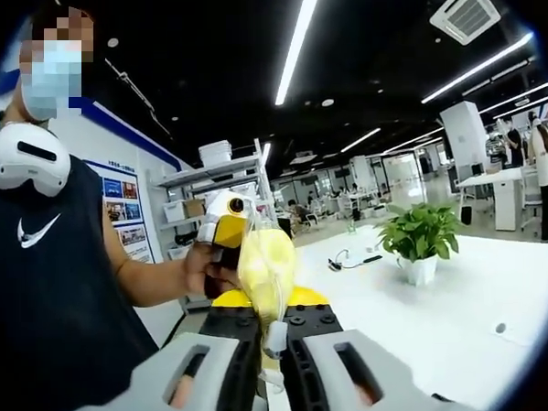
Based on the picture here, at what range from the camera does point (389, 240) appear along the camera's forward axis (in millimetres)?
638

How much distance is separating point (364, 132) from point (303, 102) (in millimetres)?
2782

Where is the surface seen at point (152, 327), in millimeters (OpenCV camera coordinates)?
(-1213, 1236, 1359)

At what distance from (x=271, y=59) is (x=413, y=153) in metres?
5.120

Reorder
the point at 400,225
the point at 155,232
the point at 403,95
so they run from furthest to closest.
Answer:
the point at 403,95
the point at 155,232
the point at 400,225

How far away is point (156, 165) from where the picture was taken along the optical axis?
2.426 meters

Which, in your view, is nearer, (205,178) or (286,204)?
(205,178)

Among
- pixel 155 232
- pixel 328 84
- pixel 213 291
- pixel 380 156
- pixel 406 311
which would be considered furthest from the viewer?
pixel 380 156

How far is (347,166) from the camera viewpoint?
5714mm

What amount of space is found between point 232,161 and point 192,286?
209.6 cm

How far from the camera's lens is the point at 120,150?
154.5cm

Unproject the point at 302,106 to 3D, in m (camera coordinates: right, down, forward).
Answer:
(0.503, -1.731, 3.044)

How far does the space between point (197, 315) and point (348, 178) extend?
535.3 centimetres

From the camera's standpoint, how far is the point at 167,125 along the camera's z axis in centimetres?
252.1

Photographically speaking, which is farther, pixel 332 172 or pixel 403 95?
pixel 332 172

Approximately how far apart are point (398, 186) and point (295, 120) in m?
3.821

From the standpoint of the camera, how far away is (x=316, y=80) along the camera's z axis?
7.580ft

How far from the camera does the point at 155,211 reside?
2160mm

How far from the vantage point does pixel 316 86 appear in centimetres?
248.6

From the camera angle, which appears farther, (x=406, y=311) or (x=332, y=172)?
(x=332, y=172)

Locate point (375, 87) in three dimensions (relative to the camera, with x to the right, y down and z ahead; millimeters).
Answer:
(1776, -2035, 2542)

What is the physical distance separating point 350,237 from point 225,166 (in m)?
1.604

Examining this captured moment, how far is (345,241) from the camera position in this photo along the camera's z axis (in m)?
1.508
